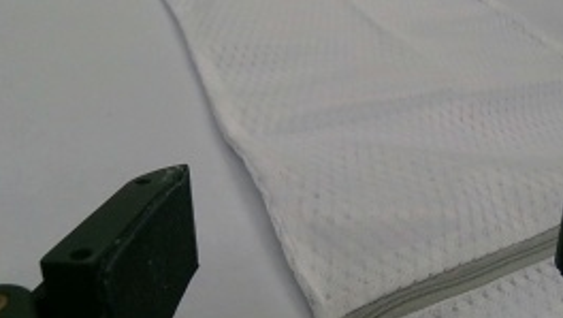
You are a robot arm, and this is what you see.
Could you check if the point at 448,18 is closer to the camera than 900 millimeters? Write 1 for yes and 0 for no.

1

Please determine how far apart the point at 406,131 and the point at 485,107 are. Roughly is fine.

66 millimeters

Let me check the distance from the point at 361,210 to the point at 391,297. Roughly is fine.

49 millimeters

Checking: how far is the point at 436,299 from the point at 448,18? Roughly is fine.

290 millimeters

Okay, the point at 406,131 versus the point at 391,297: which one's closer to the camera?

the point at 391,297

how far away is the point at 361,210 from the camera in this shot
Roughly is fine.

219 millimeters

